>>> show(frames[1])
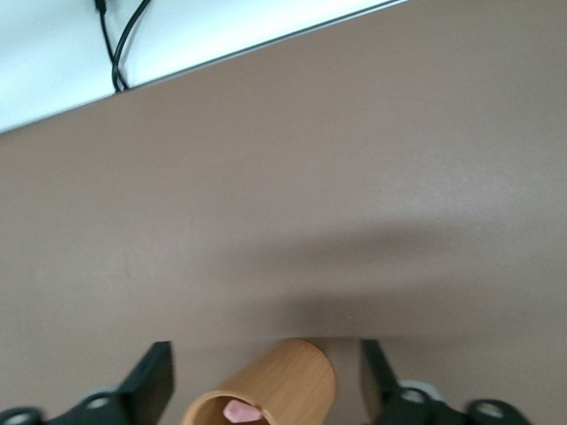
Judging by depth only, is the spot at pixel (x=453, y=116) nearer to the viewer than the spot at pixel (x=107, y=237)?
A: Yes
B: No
A
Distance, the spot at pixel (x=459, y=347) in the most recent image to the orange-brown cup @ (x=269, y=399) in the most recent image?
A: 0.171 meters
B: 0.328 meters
A
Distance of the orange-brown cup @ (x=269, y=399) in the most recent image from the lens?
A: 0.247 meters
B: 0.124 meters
A
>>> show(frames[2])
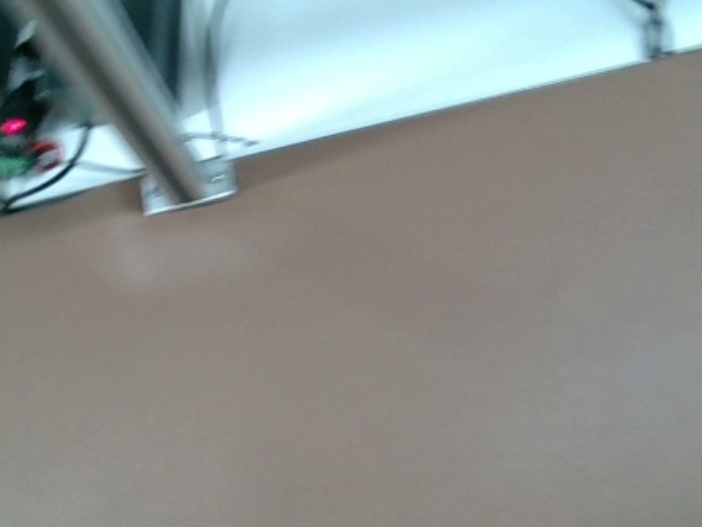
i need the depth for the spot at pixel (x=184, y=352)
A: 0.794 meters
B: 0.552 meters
B
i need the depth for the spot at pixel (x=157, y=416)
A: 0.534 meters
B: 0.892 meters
A
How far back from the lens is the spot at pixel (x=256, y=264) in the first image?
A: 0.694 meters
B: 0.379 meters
B
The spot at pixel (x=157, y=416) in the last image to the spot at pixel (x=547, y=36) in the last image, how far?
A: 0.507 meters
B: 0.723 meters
A
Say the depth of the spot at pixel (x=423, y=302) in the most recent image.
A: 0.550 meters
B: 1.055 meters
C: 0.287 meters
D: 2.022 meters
A
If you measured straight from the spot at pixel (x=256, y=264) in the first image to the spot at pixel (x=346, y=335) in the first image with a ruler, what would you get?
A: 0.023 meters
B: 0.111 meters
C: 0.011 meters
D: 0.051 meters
B
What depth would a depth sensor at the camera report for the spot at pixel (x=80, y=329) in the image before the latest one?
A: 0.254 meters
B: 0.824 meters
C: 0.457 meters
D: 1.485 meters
C
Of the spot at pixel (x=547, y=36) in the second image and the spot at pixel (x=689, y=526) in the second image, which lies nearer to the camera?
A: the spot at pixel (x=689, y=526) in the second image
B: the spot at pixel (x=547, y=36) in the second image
A
